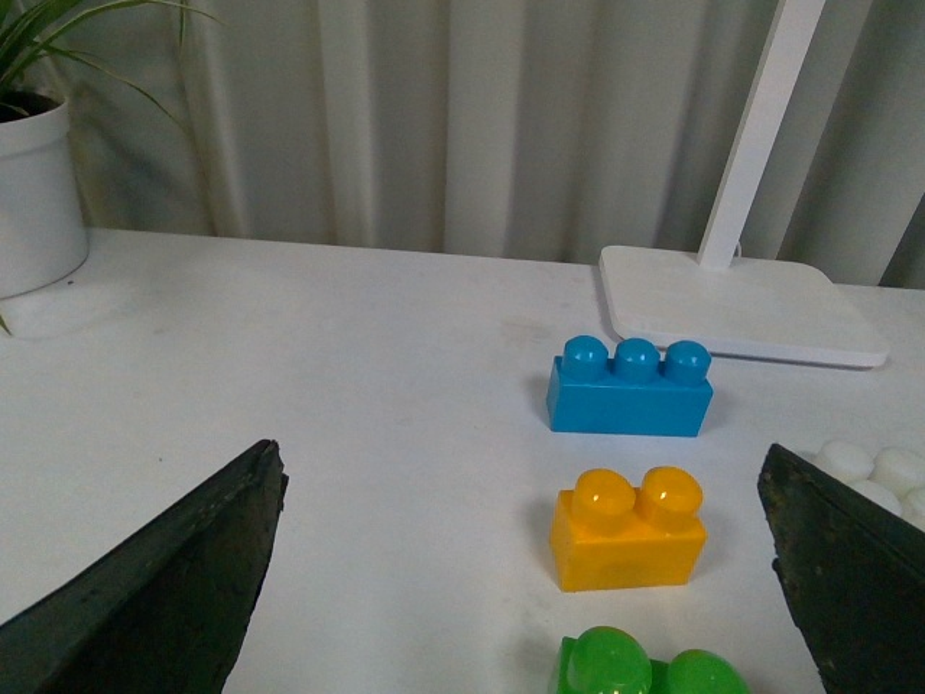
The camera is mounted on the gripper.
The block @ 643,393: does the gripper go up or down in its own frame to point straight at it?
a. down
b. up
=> a
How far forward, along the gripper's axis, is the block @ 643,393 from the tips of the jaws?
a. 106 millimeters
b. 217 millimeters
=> b
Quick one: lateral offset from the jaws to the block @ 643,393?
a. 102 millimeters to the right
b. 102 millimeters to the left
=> a
